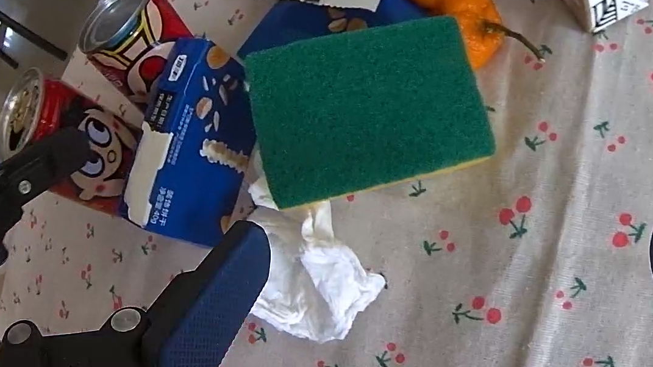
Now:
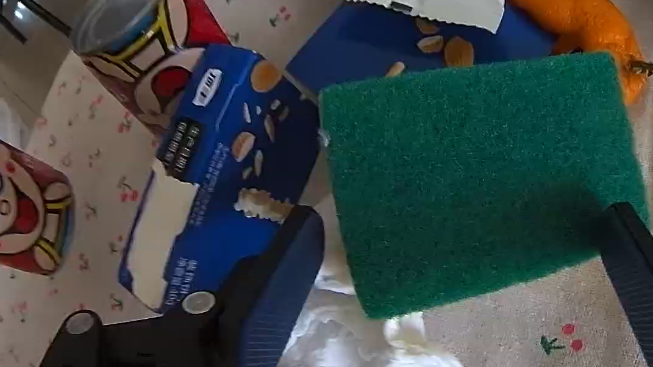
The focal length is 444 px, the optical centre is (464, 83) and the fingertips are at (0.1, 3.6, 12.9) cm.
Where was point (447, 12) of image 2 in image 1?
[344, 0]
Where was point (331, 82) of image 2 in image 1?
[252, 51]
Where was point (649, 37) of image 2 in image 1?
[510, 4]
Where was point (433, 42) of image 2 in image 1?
[339, 24]
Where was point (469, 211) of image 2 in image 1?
[342, 129]
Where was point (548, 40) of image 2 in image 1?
[421, 13]
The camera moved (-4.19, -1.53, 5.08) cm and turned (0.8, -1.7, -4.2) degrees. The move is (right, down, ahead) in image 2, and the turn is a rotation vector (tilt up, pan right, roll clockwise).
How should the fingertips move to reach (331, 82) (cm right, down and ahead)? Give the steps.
Match in image 1: (252, 51)
Lens distortion: too large to triangulate
Depth by eye ~ 16.1 cm
Right of the camera ~ -5.0 cm
Down from the camera ~ 0.0 cm
From the fingertips = (right, down, depth) - fingertips = (-5.0, 0.0, 16.1) - (0.1, 3.6, 12.9) = (-5.1, -3.6, 3.2) cm
Would the fingertips close on that exact spot? no
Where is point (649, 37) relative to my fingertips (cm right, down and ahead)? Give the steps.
Match in image 1: (510, 4)
Lens distortion: too large to triangulate
Depth by eye ~ 16.7 cm
Right of the camera ~ 7.4 cm
Down from the camera ~ -1.9 cm
From the fingertips = (right, down, depth) - fingertips = (7.4, -1.9, 16.7) - (0.1, 3.6, 12.9) = (7.3, -5.5, 3.8) cm
Would the fingertips close on that exact spot? no
